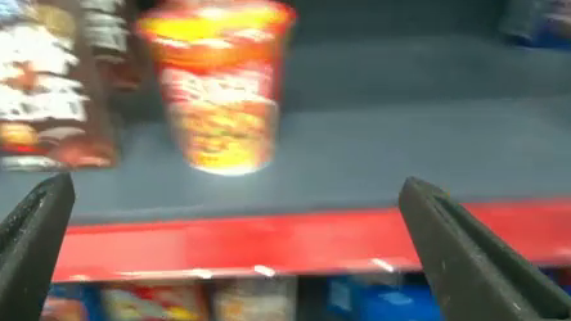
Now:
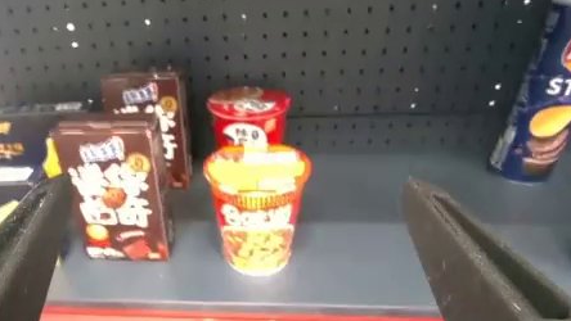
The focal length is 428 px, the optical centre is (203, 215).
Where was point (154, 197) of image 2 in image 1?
[90, 76]
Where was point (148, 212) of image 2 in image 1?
[84, 99]
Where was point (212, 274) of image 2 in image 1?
[177, 178]
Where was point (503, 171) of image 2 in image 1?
[521, 43]
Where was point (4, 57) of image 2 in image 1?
out of view
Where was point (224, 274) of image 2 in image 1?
[190, 177]
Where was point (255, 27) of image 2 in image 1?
out of view
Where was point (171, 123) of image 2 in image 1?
out of view
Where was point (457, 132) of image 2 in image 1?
[462, 6]
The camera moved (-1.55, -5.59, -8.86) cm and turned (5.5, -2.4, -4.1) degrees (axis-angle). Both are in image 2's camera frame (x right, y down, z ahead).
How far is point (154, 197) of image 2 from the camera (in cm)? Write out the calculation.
Match in image 1: (90, 76)
Lens distortion: small
With the camera's turn undone = (90, 76) rotated by (-5.5, 2.4, 4.1) degrees = (120, 114)
Shift in y = 114 - 197 = -83 px
Pixels from centre = 114 - 215 = -101 px
Depth = (focal length * move down - pixels from centre * move ahead) / shift = (428 * (-5.59) - (-101) * (-8.86)) / (-83) = (-2392.52 - 894.86) / (-83) = -3287.38 / (-83) = 39.6 cm
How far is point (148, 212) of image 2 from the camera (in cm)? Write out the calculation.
Match in image 1: (84, 99)
Lens distortion: small
With the camera's turn undone = (84, 99) rotated by (-5.5, 2.4, 4.1) degrees = (112, 136)
Shift in y = 136 - 212 = -76 px
Pixels from centre = 136 - 215 = -79 px
Depth = (focal length * move down - pixels from centre * move ahead) / shift = (428 * (-5.59) - (-79) * (-8.86)) / (-76) = (-2392.52 - 699.94) / (-76) = -3092.46 / (-76) = 40.7 cm
